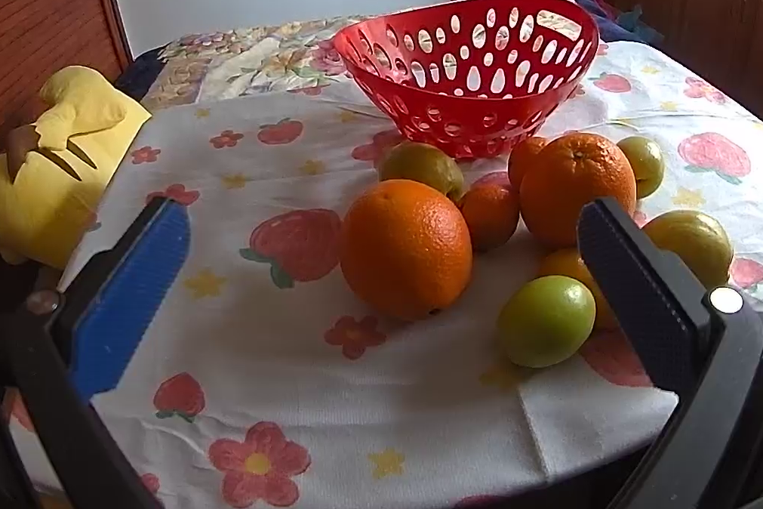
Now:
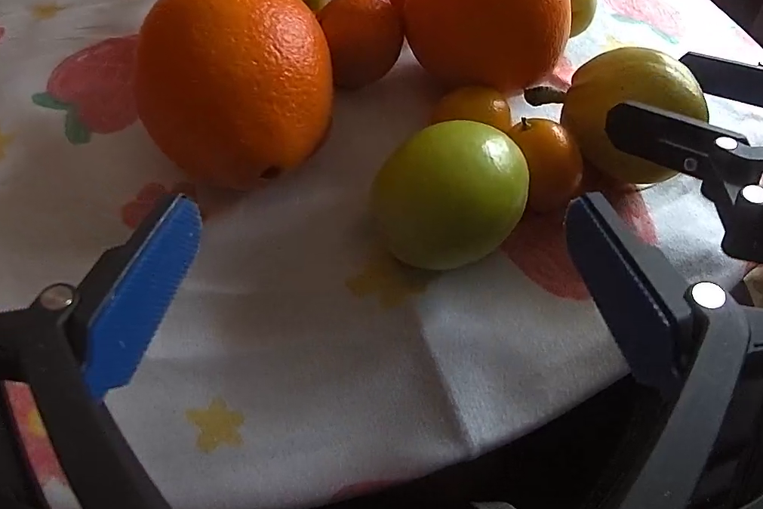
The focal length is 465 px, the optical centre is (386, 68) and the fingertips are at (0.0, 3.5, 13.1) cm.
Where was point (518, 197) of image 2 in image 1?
[588, 321]
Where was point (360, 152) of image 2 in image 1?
[490, 295]
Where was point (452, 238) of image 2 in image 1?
[546, 347]
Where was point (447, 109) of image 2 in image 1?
[548, 265]
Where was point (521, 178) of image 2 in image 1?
[590, 310]
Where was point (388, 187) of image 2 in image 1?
[507, 318]
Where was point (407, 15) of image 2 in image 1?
[522, 198]
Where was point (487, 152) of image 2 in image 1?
[567, 296]
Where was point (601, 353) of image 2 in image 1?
[644, 420]
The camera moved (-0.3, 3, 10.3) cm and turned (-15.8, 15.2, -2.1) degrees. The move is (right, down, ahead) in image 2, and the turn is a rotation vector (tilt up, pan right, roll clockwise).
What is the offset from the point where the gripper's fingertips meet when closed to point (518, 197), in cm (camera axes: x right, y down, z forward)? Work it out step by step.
Same point in image 1: (588, 321)
Lens distortion: too large to triangulate
Depth ≈ 14.7 cm
Right of the camera ≈ 4.4 cm
Down from the camera ≈ 4.3 cm
Offset = (right, down, depth) - fingertips = (4.4, 4.3, 14.7) - (0.0, 3.5, 13.1) = (4.4, 0.8, 1.6) cm
Between the fingers? maybe
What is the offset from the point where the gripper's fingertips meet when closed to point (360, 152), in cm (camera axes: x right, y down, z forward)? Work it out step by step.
Same point in image 1: (490, 295)
Lens distortion: too large to triangulate
Depth ≈ 20.4 cm
Right of the camera = (x - centre x) · depth / focal length = (360 - 386) · 20.4 / 465 = -1.1 cm
Down from the camera = (y - centre y) · depth / focal length = (152 - 68) · 20.4 / 465 = 3.7 cm
Offset = (right, down, depth) - fingertips = (-1.1, 3.7, 20.4) - (0.0, 3.5, 13.1) = (-1.1, 0.2, 7.3) cm
Between the fingers? no
